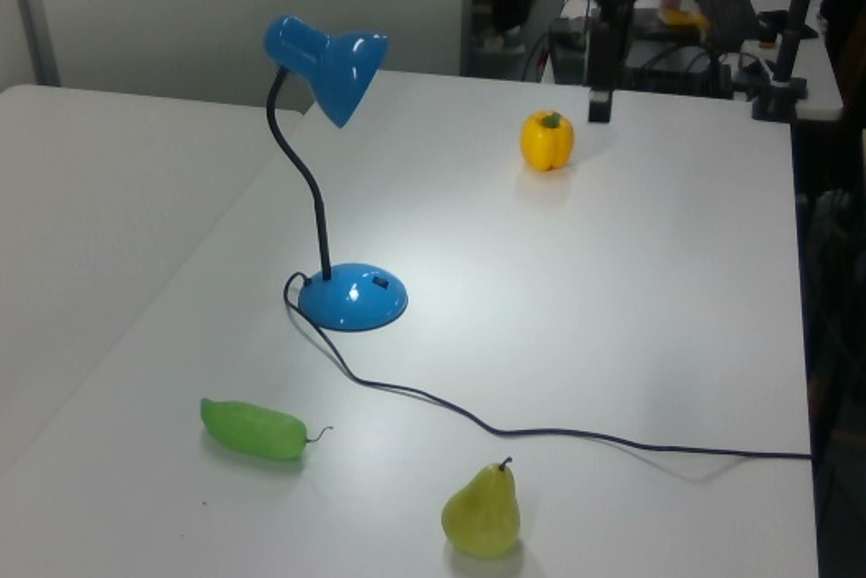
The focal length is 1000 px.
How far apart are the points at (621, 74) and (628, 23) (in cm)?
9.6
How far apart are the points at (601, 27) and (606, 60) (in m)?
0.030
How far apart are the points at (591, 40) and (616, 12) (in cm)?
4.1
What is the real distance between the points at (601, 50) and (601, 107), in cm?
5.9
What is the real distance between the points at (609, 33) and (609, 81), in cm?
4.4
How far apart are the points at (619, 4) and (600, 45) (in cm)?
4.5
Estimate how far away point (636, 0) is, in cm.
93.9
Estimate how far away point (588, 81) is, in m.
0.951
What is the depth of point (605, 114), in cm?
98.8
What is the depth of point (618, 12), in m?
0.947
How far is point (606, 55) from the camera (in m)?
0.934
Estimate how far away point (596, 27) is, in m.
0.930
